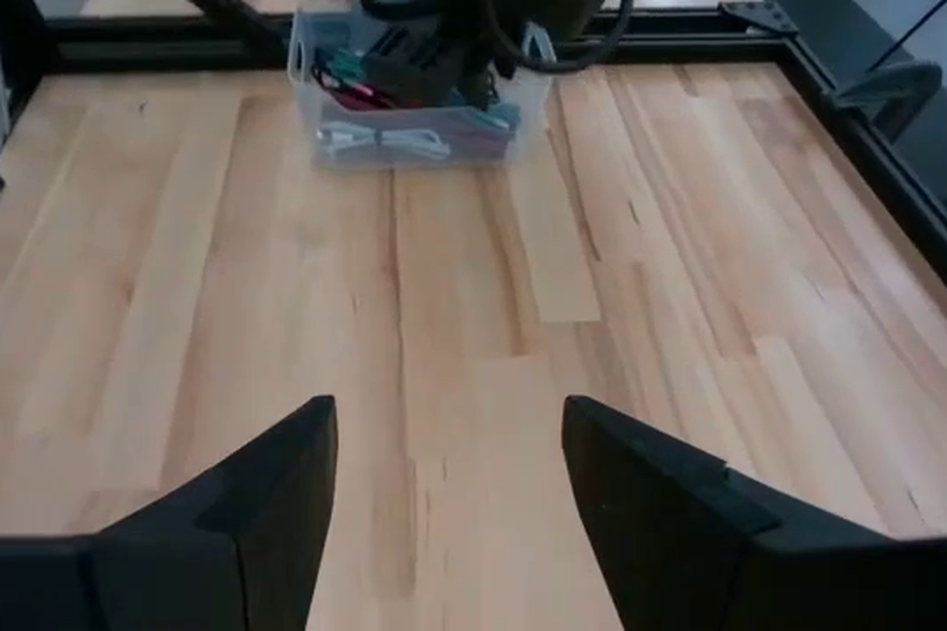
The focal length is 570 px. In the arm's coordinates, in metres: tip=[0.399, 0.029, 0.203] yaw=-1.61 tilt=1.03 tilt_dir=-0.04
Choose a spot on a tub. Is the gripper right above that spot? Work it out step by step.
Tub: pixel (420, 132)
Where the gripper would land: (431, 628)
Gap right in the picture ≈ 0.000 m
Gap up in the picture ≈ 0.340 m
Picture right, in the arm's axes = (cos(yaw), sin(yaw)) = (cos(-1.61), sin(-1.61)) = (-0.039, -0.999)
Picture up, in the arm's axes = (-sin(yaw), cos(yaw)) = (0.999, -0.039)
Move = gap right * picture right + gap up * picture up = 0.000 * (-0.039, -0.999) + 0.340 * (0.999, -0.039) = (0.340, -0.013) m
New position = tip + move = (0.399, 0.029) + (0.340, -0.013) = (0.739, 0.016) m
Length of the move = sqrt(0.340^2 + (-0.013)^2) = 0.340 m
Lined up (within 0.02 m)? 0.340 >= 0.02, so no
